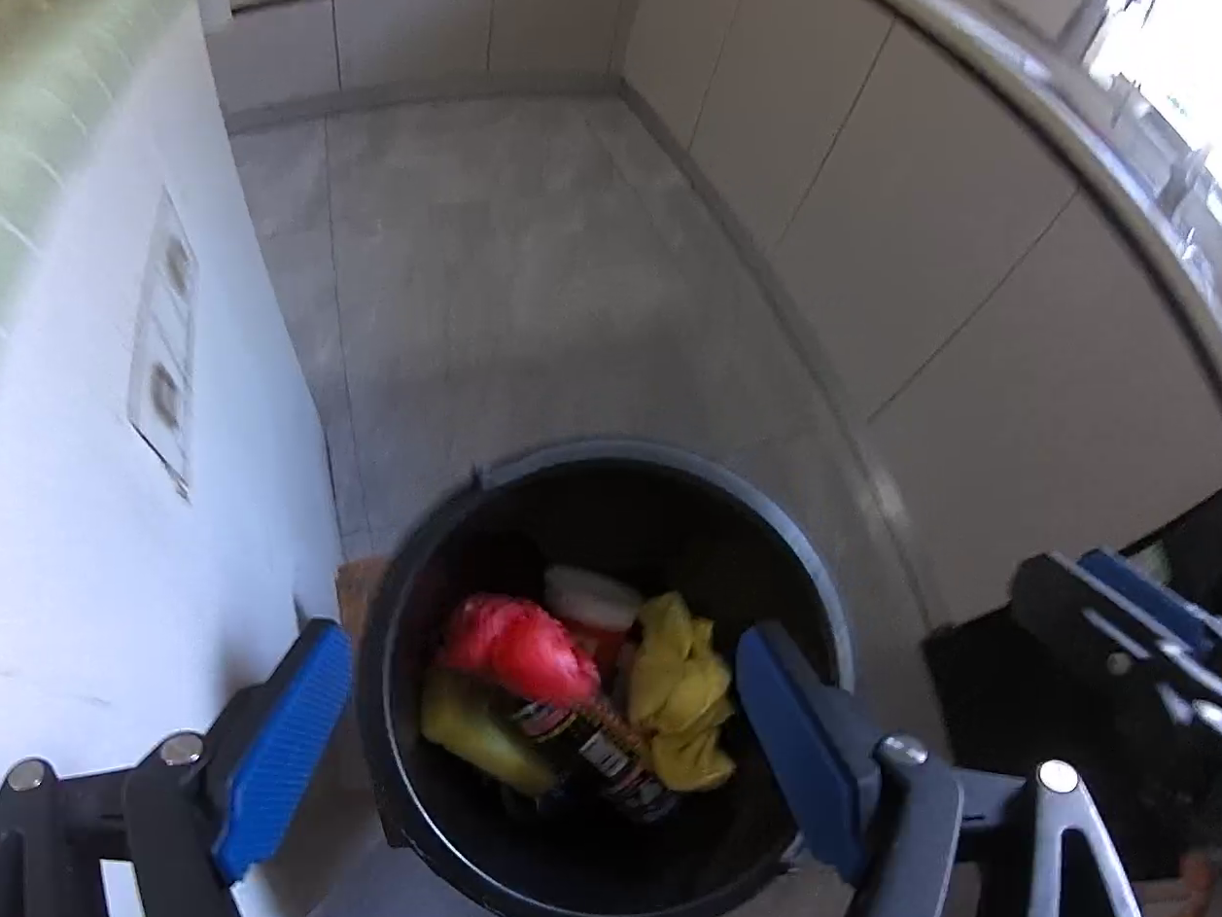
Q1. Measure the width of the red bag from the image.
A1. 4.7 cm

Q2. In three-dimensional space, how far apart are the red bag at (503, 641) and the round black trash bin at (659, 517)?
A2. 11.2 cm

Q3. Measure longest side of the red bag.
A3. 8.7 cm

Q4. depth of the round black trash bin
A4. 33.3 cm

